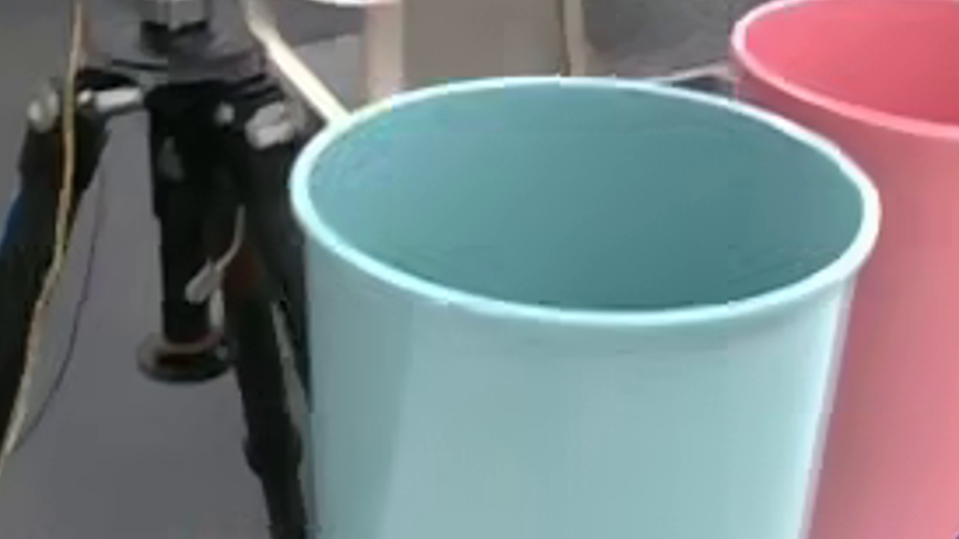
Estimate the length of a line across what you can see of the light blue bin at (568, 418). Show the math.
Physical size ~ 13.7 cm
Opposite edges: (320, 505), (806, 505)
Size in the image = 806 - 320 = 486 px
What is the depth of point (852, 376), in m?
0.48
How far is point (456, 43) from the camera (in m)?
2.01
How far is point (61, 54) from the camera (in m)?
3.70
